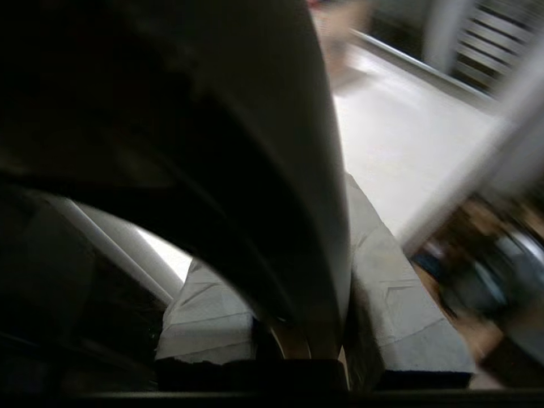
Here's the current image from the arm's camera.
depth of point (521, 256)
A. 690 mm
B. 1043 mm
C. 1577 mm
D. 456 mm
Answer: B.
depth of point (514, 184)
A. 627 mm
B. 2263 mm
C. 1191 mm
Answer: C.
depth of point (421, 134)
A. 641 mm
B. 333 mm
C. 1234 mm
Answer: A.
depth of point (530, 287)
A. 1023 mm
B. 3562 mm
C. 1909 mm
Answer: A.
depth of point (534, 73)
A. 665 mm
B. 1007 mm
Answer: A.
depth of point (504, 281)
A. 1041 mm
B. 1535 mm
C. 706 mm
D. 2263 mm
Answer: A.
